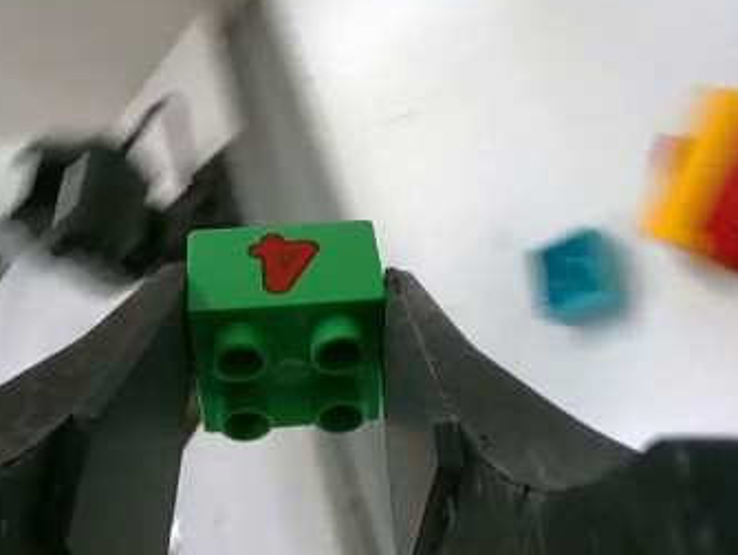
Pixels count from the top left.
How far from the spot at pixel (x=164, y=252) is the spot at pixel (x=505, y=351)? (Unit: millimeters) Reply in plain English.
Straight-line distance, the spot at pixel (x=505, y=351) to the spot at pixel (x=164, y=252): 255 mm.
please estimate depth for the spot at pixel (x=620, y=179)
(Unit: millimeters) Tell me briefly.
The depth of the spot at pixel (x=620, y=179) is 389 mm.
What is the depth value of the spot at pixel (x=369, y=331)? (Unit: millimeters) Answer in a sentence.
The distance between the camera and the spot at pixel (x=369, y=331) comes out to 138 mm.
Estimate the distance between the camera and the spot at pixel (x=699, y=166). (Unit: millimeters) Answer in a sentence.
From the viewpoint of this photo, the spot at pixel (x=699, y=166) is 327 mm away.
Tell me if the spot at pixel (x=164, y=252) is beyond 400 mm from the camera. Write 1 for yes and 0 for no.
1
From the camera, how far is the spot at pixel (x=525, y=404)? (Unit: millimeters) Answer in a sentence.
The distance from the camera to the spot at pixel (x=525, y=404) is 90 mm.
I want to know how far the spot at pixel (x=505, y=351) is from the camera. (Unit: millimeters) Tell me briefly.
The depth of the spot at pixel (x=505, y=351) is 410 mm.
